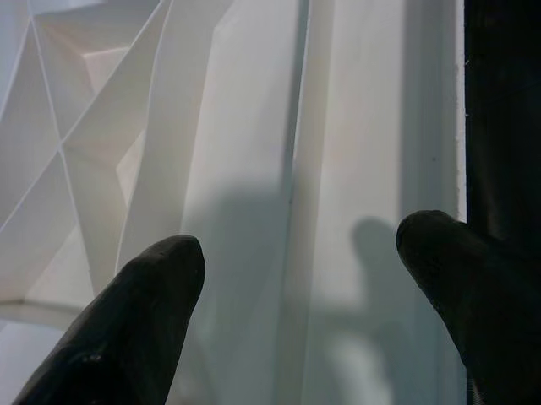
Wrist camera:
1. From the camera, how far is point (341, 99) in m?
Along the camera's viewing axis, point (341, 99) is 0.177 m out.
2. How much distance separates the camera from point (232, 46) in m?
Judging by eye, point (232, 46) is 0.209 m from the camera.
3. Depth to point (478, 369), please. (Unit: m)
From the lens, point (478, 369) is about 0.067 m away.
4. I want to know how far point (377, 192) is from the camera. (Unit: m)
The camera sees point (377, 192) at a depth of 0.158 m.
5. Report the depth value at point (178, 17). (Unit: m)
From the lens, point (178, 17) is about 0.186 m away.
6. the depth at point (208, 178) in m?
In this image, the depth of point (208, 178) is roughly 0.188 m.
